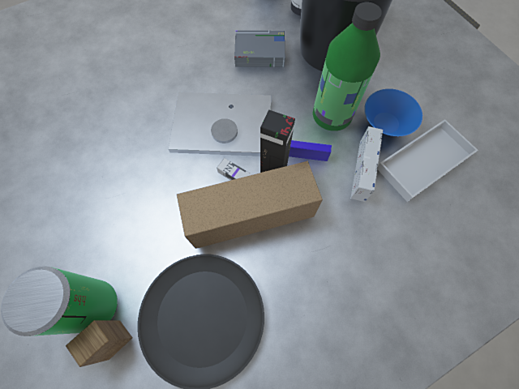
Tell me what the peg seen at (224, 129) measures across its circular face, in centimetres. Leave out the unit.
4.2
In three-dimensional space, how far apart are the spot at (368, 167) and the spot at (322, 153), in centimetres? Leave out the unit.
7.2
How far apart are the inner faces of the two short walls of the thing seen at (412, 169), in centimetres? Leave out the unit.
13.5
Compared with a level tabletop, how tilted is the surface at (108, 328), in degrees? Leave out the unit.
90
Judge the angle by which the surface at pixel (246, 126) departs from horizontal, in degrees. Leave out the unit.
0
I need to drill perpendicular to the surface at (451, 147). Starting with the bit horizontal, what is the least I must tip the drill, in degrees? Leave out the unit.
90
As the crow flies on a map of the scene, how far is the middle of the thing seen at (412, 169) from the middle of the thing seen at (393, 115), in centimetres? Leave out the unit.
8.8
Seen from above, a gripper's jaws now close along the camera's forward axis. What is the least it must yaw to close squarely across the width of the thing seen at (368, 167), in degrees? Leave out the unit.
75
